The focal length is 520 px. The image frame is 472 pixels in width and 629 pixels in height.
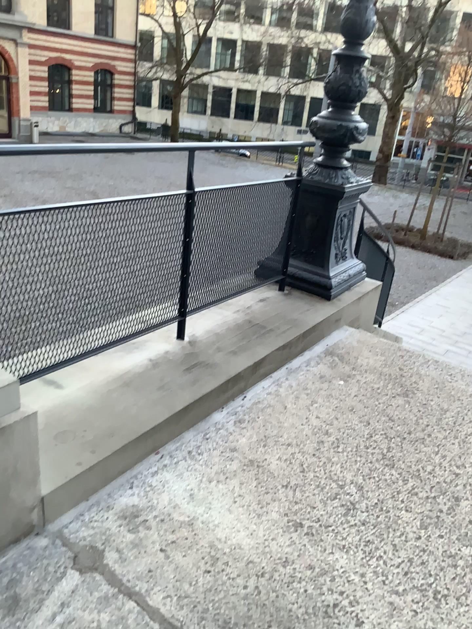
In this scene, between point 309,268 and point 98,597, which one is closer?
point 98,597

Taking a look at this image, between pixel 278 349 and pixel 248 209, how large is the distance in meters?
0.83

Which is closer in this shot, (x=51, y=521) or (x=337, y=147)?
(x=51, y=521)

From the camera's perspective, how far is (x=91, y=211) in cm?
209

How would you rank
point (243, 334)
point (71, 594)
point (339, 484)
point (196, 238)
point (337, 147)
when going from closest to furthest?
point (71, 594) → point (339, 484) → point (196, 238) → point (243, 334) → point (337, 147)

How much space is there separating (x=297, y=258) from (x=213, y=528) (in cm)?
219

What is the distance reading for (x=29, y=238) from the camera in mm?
1874

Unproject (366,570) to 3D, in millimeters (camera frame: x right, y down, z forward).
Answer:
(437, 875, 1734)

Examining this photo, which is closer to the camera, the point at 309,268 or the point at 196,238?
the point at 196,238

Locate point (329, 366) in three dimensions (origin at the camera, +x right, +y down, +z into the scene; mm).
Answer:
(556, 345, 3070)

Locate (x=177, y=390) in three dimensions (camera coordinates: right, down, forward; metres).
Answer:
(-0.27, 0.38, 2.38)

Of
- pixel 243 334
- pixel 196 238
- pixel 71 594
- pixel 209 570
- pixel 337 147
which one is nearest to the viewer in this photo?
pixel 71 594

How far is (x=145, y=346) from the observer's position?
2682 mm

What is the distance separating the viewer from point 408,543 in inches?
73.5

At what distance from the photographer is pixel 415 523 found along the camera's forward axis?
196 centimetres

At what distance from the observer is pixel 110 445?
1.99m

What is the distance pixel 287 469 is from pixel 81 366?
1.04 m

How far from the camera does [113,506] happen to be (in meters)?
1.87

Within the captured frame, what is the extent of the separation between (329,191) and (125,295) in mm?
1803

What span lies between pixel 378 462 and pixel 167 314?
1255mm

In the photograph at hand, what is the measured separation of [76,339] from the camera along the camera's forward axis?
222cm

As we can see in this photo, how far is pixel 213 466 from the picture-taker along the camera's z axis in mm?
2129

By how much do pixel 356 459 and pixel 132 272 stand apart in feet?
4.28
